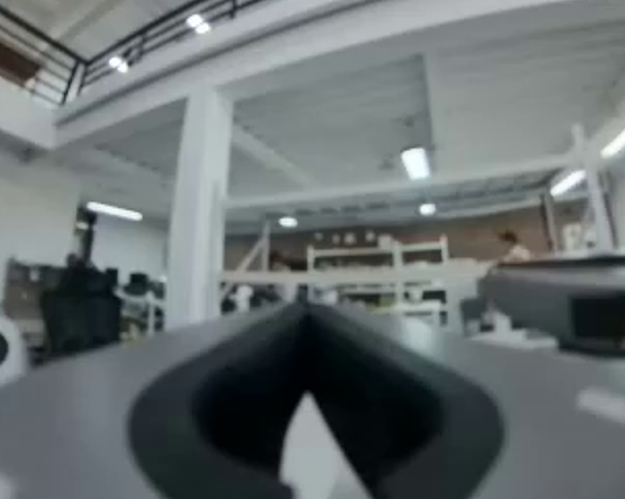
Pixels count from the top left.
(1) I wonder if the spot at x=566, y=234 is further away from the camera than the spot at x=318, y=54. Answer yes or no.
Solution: Yes.
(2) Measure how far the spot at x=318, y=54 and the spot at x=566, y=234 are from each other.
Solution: Around 6.00 meters.
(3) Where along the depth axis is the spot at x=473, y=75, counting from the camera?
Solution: I'd estimate 1.97 meters.
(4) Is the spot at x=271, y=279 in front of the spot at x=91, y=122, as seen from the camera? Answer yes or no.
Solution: Yes.
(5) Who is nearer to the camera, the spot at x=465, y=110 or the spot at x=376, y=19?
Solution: The spot at x=376, y=19 sits closer.
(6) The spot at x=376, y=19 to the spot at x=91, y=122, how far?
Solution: Just about 2.59 meters.
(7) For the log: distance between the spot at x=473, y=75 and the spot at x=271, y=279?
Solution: Close to 2.09 meters.
